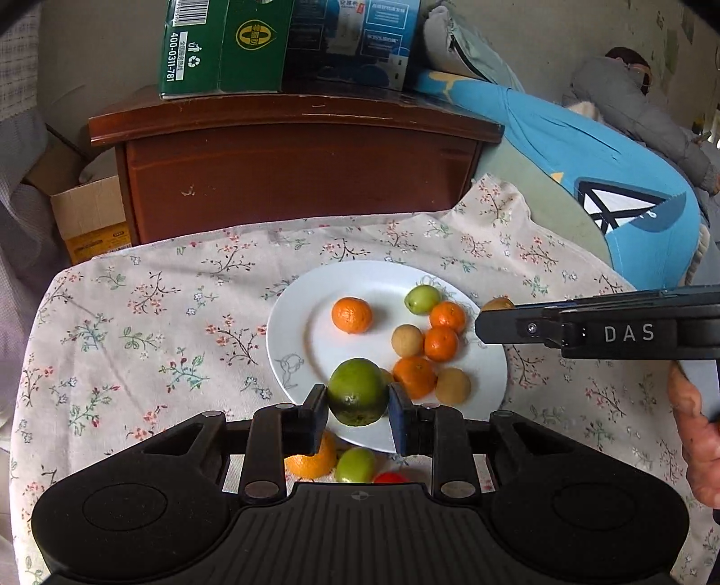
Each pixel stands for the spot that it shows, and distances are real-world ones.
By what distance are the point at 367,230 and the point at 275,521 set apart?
395mm

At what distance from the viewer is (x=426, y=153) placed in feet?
1.278

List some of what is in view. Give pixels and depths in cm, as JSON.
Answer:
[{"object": "white plate", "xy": [306, 324], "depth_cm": 27.7}, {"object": "dark wooden nightstand", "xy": [293, 171], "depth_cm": 33.6}, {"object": "small green fruit", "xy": [355, 465], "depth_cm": 18.5}, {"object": "large green citrus", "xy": [357, 389], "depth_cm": 13.9}, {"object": "cardboard box", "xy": [90, 216], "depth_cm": 34.3}]

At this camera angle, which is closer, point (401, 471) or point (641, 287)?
point (401, 471)

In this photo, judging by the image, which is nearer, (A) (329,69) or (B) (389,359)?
(B) (389,359)

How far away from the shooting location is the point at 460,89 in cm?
43.9

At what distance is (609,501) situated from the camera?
4.5 centimetres

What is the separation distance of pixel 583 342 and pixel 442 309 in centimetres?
18.7

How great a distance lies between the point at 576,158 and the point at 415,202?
0.227m

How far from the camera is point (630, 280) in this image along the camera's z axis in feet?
0.909

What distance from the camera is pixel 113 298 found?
264 mm

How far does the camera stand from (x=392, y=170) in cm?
38.9

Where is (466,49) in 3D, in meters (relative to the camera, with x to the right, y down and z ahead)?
(0.166, -0.409, 0.390)

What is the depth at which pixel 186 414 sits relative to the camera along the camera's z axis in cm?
20.6

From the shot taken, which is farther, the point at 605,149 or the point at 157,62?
the point at 157,62

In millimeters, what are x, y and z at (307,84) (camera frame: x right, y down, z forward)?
(-70, -297, 365)

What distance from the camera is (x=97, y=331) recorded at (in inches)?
9.21

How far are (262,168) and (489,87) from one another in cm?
36.2
